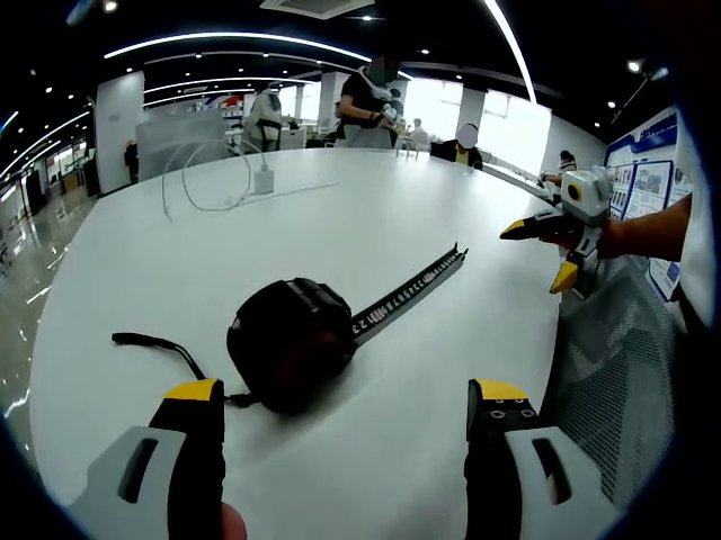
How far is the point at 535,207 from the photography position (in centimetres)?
94.7

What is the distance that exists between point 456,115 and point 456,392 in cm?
584.8

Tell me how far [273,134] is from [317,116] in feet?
12.631

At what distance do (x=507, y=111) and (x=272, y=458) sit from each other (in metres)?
5.891

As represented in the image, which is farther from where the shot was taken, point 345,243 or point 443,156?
point 443,156

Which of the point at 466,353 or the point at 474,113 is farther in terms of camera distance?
the point at 474,113

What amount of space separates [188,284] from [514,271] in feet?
1.688

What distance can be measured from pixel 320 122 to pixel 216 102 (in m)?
2.912

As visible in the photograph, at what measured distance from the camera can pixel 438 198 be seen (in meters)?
0.651

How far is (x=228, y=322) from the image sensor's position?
21.2 cm

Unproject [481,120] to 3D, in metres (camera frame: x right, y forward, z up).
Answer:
(2.789, 3.919, 3.333)

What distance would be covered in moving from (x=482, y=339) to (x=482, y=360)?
0.102 ft

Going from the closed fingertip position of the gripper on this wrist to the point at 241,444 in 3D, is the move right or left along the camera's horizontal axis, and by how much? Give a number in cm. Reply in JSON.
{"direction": "left", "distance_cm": 8.5}

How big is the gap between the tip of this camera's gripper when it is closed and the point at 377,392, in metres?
0.077

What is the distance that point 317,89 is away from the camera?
498.0 cm

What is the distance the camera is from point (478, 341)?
0.757ft

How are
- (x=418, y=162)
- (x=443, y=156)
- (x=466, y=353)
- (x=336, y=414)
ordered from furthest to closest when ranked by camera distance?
(x=443, y=156)
(x=418, y=162)
(x=466, y=353)
(x=336, y=414)

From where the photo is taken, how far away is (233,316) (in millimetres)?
219

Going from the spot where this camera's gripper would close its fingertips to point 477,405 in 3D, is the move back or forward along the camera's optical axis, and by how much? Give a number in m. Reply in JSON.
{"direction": "back", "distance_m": 0.034}

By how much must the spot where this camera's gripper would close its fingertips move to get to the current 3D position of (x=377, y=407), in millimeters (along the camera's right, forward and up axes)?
(15, 52, -50)

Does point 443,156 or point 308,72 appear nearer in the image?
point 443,156

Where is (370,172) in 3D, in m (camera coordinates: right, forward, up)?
(0.053, 0.788, 0.350)

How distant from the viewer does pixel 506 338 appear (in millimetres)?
237

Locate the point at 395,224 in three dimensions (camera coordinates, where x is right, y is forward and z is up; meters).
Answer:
(0.079, 0.446, 0.091)

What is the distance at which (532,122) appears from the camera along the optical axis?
3175mm

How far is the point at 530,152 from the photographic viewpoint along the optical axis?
3.510 meters

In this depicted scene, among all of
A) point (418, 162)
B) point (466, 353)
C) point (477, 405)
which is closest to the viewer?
point (477, 405)
